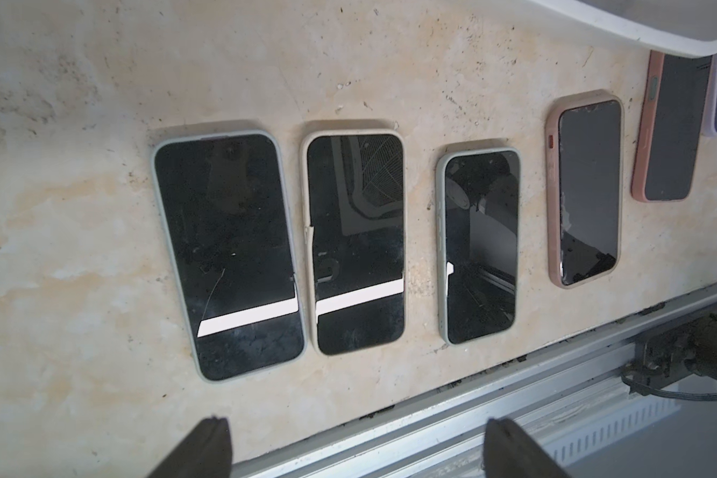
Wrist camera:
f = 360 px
Is the robot's tool lined up with the phone seen at <217, 175>, allowing 1.9 inches of error? No.
What is the projected distance from the fingertips to the phone seen at <217, 175> along the approach direction? 5.5 inches.
